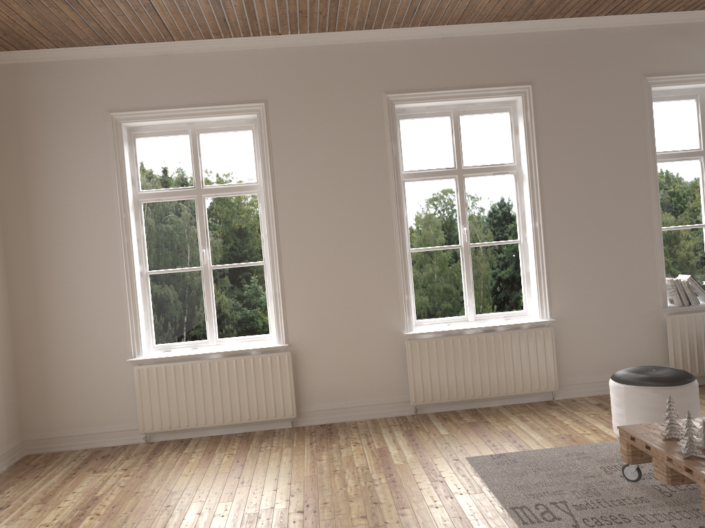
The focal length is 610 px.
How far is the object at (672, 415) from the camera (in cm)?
304.1
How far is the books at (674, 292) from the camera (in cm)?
516.8
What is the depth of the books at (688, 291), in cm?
517.2
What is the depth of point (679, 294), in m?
5.105
